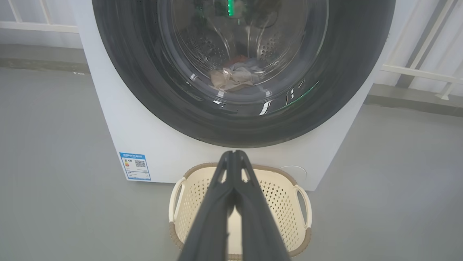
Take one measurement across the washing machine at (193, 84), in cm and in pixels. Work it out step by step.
True size ~ 60.3 cm
Edges: (94, 84), (371, 84)
Apparent size = 371 - 94 = 277 px
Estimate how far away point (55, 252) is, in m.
0.431
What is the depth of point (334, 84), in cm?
37.5
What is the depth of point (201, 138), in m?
0.450
